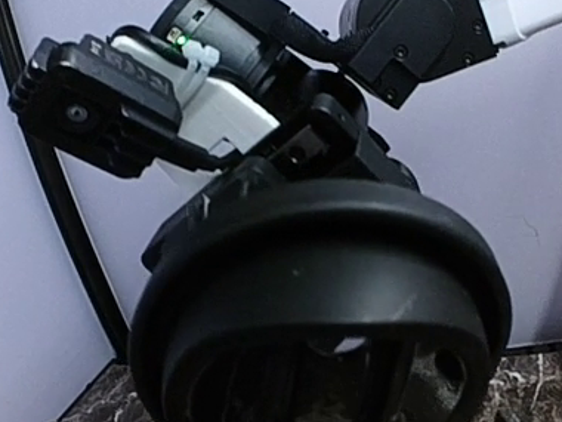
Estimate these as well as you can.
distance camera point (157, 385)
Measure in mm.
103 millimeters.
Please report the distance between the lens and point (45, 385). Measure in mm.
688 millimeters.
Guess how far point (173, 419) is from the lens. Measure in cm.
9.7 centimeters.
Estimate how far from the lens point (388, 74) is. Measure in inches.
8.7 inches.
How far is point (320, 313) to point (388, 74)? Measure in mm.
165 millimeters.
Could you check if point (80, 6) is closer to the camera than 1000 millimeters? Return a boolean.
True
